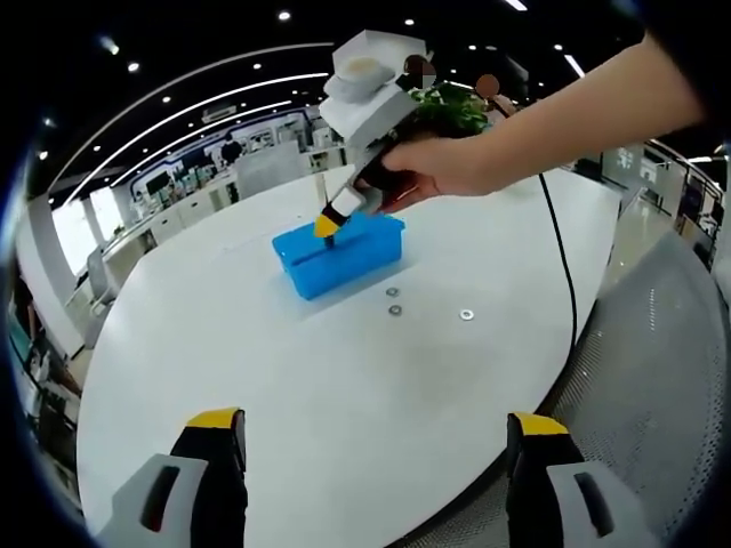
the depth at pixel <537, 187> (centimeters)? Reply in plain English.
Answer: The camera is 63.4 cm from pixel <537, 187>.
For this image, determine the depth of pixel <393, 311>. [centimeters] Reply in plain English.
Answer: Roughly 27.2 cm from the viewpoint.
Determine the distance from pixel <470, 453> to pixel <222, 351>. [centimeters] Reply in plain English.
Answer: Roughly 28.6 cm.
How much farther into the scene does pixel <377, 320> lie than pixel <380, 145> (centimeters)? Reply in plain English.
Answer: It's 9.0 cm deeper.
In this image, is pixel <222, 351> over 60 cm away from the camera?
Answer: nope
